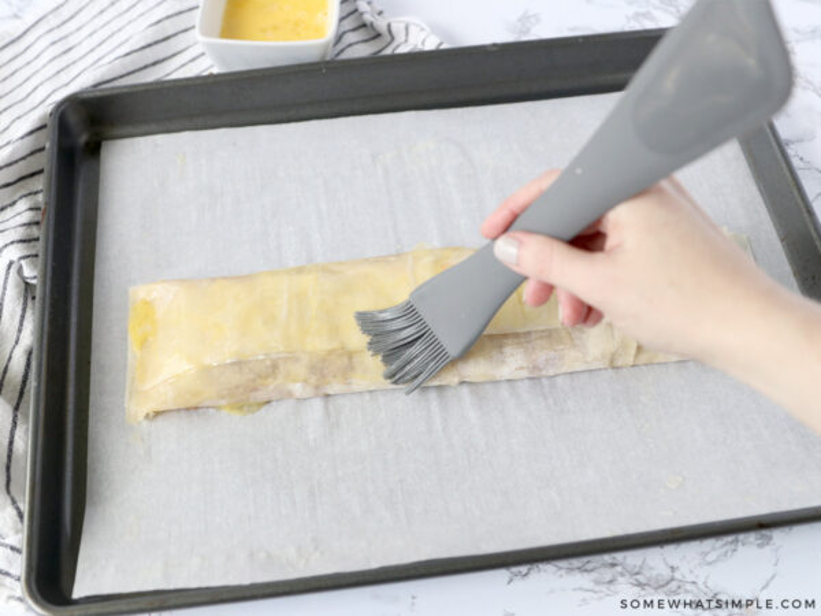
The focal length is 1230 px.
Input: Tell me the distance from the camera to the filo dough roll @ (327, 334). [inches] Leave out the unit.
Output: 25.7
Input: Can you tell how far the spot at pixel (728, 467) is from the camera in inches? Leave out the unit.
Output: 24.8
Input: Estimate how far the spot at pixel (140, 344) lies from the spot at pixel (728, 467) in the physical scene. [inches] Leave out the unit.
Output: 12.4
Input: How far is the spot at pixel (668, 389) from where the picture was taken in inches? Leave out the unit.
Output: 25.8
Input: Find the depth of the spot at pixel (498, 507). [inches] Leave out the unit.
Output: 24.4
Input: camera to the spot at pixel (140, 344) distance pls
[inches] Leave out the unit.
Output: 25.8
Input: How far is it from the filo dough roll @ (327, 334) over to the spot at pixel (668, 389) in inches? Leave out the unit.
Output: 7.3
